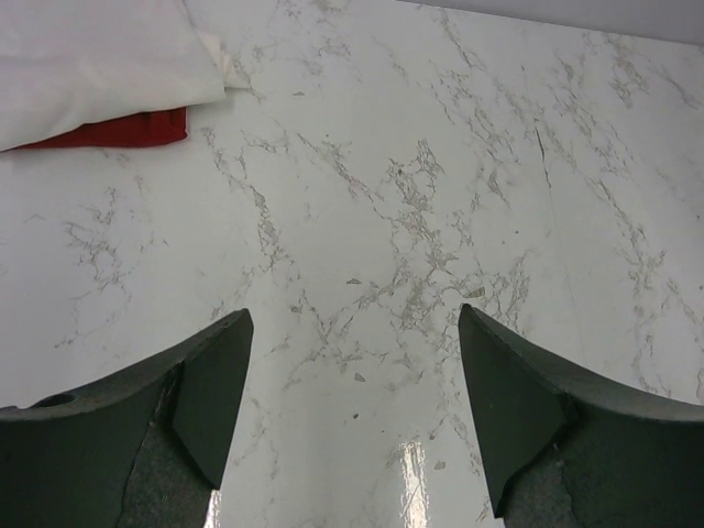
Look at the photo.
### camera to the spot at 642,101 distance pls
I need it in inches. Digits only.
23.1

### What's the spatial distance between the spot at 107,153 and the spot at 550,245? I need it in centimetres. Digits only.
47.3

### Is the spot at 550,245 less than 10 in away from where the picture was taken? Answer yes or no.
No.

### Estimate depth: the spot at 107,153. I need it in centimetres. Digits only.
42.0

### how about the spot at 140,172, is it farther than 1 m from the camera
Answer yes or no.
No.

